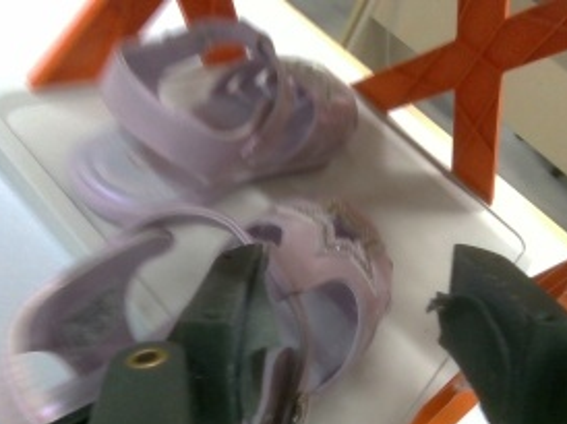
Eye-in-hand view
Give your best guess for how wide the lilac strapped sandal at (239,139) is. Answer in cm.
7.1 centimetres
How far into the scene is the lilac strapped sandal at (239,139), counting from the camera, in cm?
17.6 centimetres
